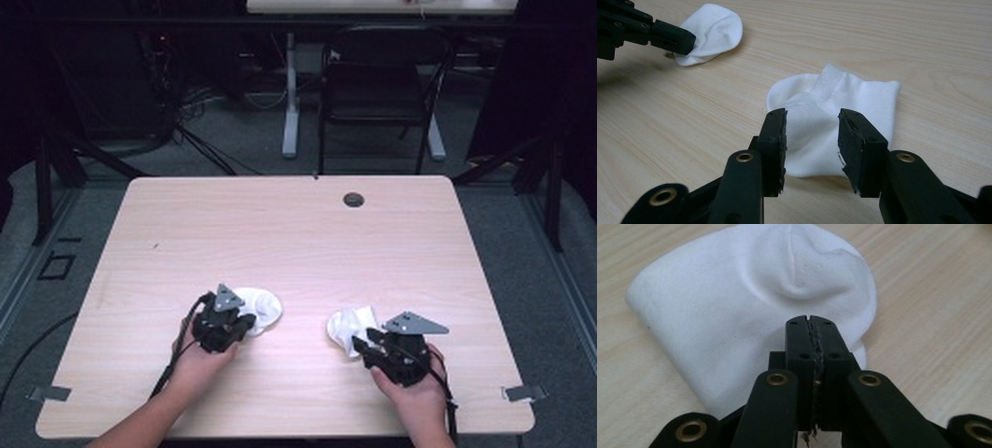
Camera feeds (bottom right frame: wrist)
How far away from the viewer does the white sock at pixel column 760, row 301 sit in cm? Number only.
9.9
What is the depth value of pixel column 687, row 418 in cm? Number only.
6.2
Tell me how far into the scene pixel column 865, row 238 sits, measured from the camera. In cm, please. Number only.
15.0
Tell me: pixel column 707, row 311 or pixel column 942, row 234, which is nearer the camera?
pixel column 707, row 311
Pick the nearer of pixel column 934, row 285 and pixel column 849, row 294.
pixel column 849, row 294
please estimate depth for pixel column 899, row 396
In cm, please. Number only.
6.4
